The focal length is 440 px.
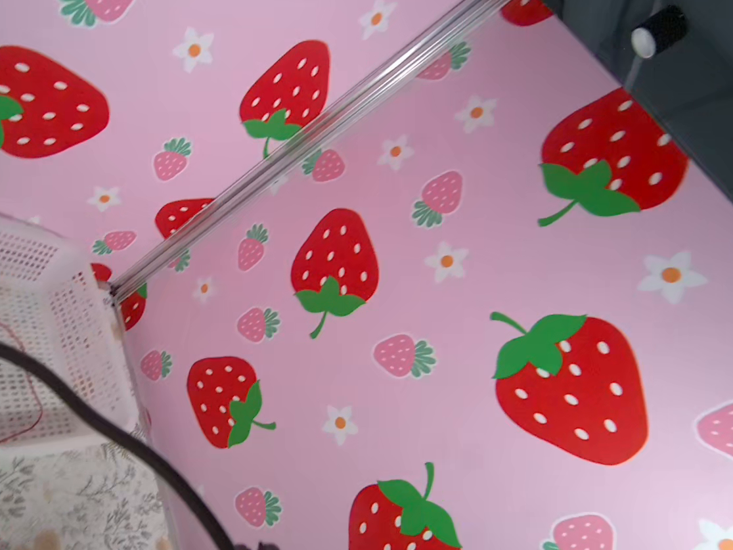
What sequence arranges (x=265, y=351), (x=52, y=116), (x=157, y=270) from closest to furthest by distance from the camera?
(x=52, y=116) < (x=265, y=351) < (x=157, y=270)

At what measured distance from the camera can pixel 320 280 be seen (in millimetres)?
807

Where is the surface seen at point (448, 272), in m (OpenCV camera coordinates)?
(0.116, 0.001, 0.744)

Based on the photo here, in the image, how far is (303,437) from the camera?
2.458 feet

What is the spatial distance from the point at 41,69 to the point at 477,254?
66.6 cm

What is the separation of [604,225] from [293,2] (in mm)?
517

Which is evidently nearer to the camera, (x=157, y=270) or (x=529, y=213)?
(x=529, y=213)

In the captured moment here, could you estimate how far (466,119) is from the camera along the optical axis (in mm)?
797

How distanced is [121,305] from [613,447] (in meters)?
0.949

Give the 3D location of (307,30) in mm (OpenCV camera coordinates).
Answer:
(-99, -349, 709)

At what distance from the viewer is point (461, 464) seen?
2.218 feet

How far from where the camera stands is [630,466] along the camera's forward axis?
627mm

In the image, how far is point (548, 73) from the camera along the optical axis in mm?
774

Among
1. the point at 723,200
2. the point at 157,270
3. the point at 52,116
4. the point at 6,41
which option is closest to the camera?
the point at 6,41

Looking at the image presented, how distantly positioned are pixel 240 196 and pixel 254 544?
625 millimetres

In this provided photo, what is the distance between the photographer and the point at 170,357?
87.2 cm

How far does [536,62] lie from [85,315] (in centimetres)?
82.2

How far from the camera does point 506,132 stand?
30.34 inches

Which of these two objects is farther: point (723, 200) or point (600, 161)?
point (600, 161)

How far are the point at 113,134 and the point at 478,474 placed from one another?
0.734 metres

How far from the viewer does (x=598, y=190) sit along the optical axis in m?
0.711

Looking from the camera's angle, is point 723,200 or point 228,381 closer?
point 723,200

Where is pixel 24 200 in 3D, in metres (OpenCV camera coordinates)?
(-0.573, -0.123, 0.640)
